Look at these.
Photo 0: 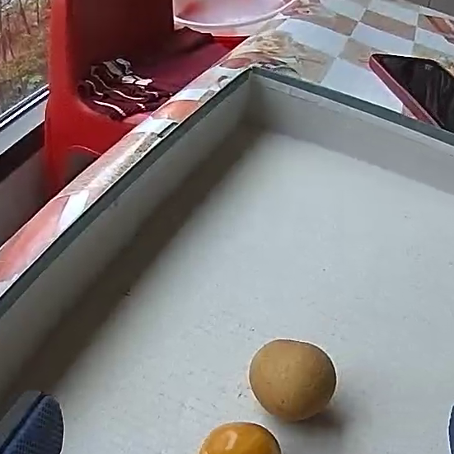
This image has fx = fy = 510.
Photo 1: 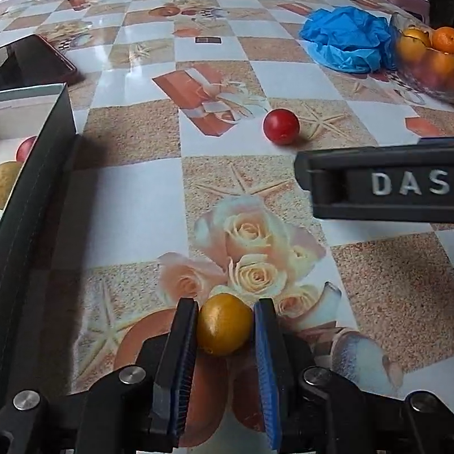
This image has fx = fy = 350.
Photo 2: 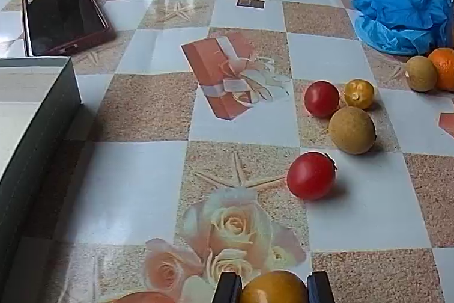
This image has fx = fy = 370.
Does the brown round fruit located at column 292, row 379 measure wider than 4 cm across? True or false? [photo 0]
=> False
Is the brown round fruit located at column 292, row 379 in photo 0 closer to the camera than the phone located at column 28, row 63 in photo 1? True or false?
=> True
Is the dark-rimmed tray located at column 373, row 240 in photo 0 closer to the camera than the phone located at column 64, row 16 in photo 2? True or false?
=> True
